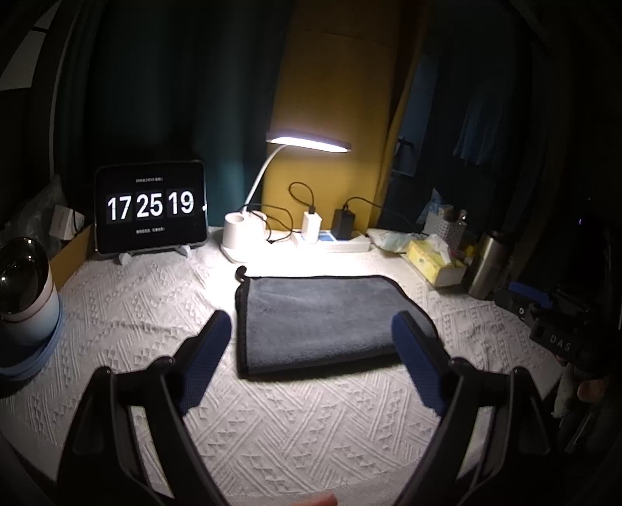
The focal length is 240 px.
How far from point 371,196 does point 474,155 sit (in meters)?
1.575

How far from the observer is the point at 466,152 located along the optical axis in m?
1.524

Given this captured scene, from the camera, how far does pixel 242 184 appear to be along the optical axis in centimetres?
51.2

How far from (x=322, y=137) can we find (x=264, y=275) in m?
0.257

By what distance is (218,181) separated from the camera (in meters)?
0.484

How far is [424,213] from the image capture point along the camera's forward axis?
25.76 inches

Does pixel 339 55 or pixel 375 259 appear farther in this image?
pixel 375 259

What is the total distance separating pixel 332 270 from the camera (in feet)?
1.595

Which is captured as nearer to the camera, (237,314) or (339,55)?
(237,314)

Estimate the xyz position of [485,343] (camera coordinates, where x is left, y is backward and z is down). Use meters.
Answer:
(-0.326, -0.325, 0.172)

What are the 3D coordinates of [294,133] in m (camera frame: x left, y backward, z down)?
(0.019, -0.290, -0.156)

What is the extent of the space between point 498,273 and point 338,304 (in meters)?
0.390

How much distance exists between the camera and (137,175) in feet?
1.224

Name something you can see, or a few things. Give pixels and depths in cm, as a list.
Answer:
- white tablecloth (303, 424): 20.1 cm
- lamp (248, 230): 46.8 cm

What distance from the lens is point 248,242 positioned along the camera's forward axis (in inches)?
18.86

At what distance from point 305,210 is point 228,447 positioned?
50.6 centimetres

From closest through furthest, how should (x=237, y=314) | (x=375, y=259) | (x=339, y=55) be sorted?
(x=237, y=314) < (x=339, y=55) < (x=375, y=259)

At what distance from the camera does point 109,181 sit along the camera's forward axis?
336 millimetres
